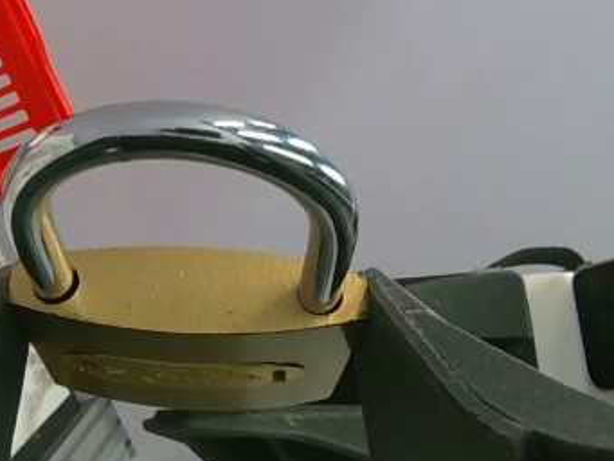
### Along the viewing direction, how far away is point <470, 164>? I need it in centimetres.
78.0 centimetres

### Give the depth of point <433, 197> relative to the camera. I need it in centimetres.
79.2 centimetres

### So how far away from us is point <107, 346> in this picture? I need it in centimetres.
12.7 centimetres

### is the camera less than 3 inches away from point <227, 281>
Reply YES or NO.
NO

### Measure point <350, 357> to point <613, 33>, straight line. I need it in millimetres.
702 millimetres

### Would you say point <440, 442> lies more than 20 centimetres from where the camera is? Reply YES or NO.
NO

